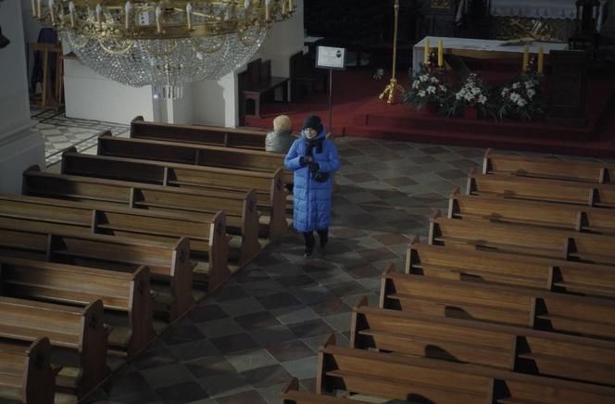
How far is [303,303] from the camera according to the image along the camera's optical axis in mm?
8820

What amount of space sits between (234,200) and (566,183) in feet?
10.3

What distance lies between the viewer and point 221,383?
7.45m

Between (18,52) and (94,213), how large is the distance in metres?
2.32

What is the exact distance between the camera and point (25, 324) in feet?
23.1

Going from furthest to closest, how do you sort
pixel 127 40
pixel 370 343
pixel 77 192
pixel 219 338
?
pixel 77 192 → pixel 219 338 → pixel 370 343 → pixel 127 40

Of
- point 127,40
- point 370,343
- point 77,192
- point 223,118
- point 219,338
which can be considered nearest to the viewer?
point 127,40

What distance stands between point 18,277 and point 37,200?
1616 millimetres

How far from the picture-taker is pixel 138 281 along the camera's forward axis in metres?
7.50

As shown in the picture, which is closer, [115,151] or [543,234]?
[543,234]

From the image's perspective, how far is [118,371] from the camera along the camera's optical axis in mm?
7605

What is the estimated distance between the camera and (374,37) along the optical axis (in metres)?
18.6

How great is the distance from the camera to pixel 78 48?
6.21 meters

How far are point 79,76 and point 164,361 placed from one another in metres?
7.55

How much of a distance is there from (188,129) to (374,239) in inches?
111

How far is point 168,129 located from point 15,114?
6.79 ft

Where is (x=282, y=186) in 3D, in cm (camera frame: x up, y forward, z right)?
(15, 1016, -25)

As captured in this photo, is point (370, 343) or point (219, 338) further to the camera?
point (219, 338)

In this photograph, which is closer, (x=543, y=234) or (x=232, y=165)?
(x=543, y=234)

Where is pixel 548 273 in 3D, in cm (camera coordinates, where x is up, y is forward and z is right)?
(-54, 764, 181)

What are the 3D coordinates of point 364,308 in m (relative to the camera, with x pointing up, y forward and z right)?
(-0.71, 6.82, 0.38)

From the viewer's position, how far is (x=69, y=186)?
32.7ft

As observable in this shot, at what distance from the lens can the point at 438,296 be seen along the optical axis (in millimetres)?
7332
